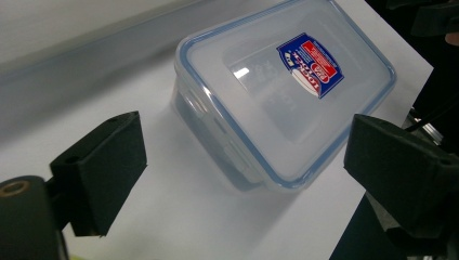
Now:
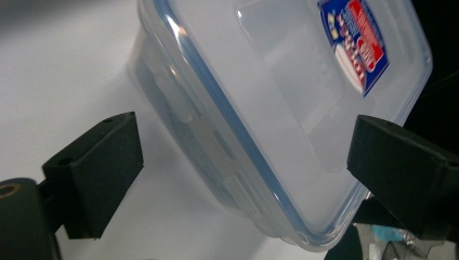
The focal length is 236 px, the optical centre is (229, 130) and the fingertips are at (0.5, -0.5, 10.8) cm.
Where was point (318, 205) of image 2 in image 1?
[288, 164]
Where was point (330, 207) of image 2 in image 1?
[299, 166]
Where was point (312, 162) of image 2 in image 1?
[280, 137]
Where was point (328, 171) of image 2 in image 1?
[294, 143]
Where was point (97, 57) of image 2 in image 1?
[153, 98]
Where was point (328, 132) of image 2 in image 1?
[291, 120]
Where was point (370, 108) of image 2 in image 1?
[328, 106]
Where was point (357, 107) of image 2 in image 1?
[316, 105]
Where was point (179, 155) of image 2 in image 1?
[205, 155]
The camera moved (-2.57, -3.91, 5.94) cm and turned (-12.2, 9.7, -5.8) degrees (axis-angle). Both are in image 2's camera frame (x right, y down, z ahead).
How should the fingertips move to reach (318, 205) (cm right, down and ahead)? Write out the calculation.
Same point in image 1: (288, 164)
Lens distortion: small
Without the rotation = (288, 164) rotated by (12.2, -9.7, 5.8) degrees = (245, 117)
Shift in y = 117 − 205 = -88 px
Pixels from centre = 117 − 130 = -13 px
Depth = (focal length × move down − pixels from centre × move ahead) / shift = (236 × (-3.91) − (-13) × 5.94) / (-88) = (-922.76 − (-77.22)) / (-88) = -845.54 / (-88) = 9.6 cm
Right of the camera = (x − centre x) × depth / focal length = (318 − 229) × 9.6 / 236 = 3.6 cm
Down from the camera = (y − centre y) × depth / focal length = (205 − 130) × 9.6 / 236 = 3.1 cm
Offset = (right, down, depth) − fingertips = (3.6, 3.1, 9.6) − (0.5, -0.5, 10.8) = (3.1, 3.6, -1.2) cm
Would the fingertips close on that exact spot? no
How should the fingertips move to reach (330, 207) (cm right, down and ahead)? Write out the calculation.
Same point in image 1: (299, 166)
Lens distortion: small
Without the rotation = (299, 166) rotated by (12.2, -9.7, 5.8) degrees = (255, 120)
Shift in y = 120 − 207 = -87 px
Pixels from centre = 120 − 130 = -10 px
Depth = (focal length × move down − pixels from centre × move ahead) / shift = (236 × (-3.91) − (-10) × 5.94) / (-87) = (-922.76 − (-59.4)) / (-87) = -863.36 / (-87) = 9.9 cm
Right of the camera = (x − centre x) × depth / focal length = (330 − 229) × 9.9 / 236 = 4.2 cm
Down from the camera = (y − centre y) × depth / focal length = (207 − 130) × 9.9 / 236 = 3.2 cm
Offset = (right, down, depth) − fingertips = (4.2, 3.2, 9.9) − (0.5, -0.5, 10.8) = (3.7, 3.7, -0.9) cm
Would the fingertips close on that exact spot? no
